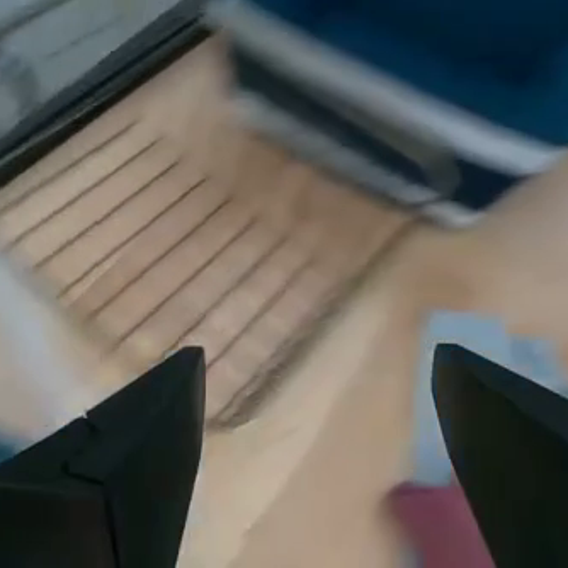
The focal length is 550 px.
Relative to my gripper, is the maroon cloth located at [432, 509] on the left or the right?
right
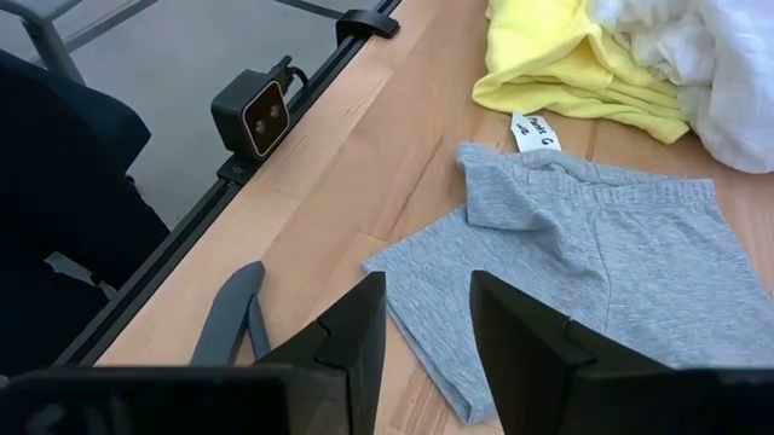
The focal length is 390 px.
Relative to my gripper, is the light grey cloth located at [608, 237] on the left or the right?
right
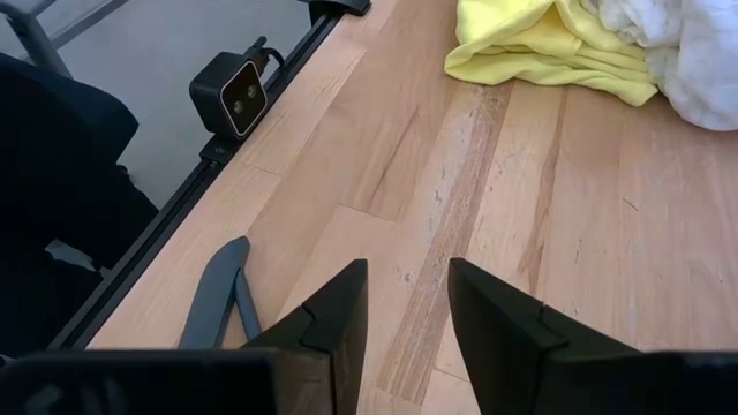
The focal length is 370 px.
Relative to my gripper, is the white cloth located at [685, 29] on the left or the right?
right
